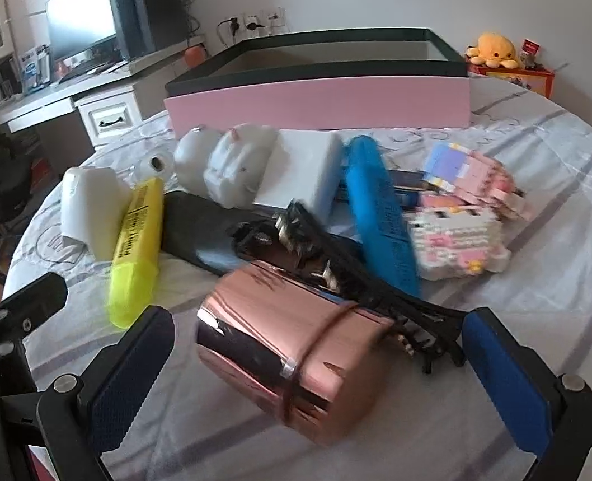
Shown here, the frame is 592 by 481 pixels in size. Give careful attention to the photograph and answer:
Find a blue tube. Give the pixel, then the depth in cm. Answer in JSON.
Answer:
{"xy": [381, 215], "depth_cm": 15.9}

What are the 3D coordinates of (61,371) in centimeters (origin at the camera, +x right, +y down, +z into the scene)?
(-10.9, 6.3, 12.6)

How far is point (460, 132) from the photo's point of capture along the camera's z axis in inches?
9.85

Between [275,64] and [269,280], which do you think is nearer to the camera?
[269,280]

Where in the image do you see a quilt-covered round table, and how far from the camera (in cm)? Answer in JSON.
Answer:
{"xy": [574, 254], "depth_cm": 13.1}

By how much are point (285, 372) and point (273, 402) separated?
0.035 ft

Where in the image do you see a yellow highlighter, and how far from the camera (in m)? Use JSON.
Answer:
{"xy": [135, 243], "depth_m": 0.165}

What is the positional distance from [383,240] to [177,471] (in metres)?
0.12

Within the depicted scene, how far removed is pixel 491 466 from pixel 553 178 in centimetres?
19.0

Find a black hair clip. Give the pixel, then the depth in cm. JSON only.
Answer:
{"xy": [367, 283], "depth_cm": 12.2}

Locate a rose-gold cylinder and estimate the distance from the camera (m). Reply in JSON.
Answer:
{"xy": [289, 350], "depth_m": 0.090}

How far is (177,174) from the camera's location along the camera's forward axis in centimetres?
20.7

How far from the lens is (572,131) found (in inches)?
8.90

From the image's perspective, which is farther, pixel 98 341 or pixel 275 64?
pixel 275 64

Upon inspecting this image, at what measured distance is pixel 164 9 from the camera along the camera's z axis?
1.02m

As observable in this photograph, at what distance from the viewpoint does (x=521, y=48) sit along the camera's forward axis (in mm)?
1006

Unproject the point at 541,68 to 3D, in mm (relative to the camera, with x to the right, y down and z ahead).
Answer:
(932, -638, 945)

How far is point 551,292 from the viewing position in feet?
0.39

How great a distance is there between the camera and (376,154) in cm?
18.1

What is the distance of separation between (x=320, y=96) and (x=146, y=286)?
7.98 inches

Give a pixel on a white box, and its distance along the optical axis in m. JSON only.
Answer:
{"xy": [306, 170], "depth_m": 0.181}

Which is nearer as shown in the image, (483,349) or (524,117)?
(483,349)

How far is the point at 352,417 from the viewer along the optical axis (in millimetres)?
97
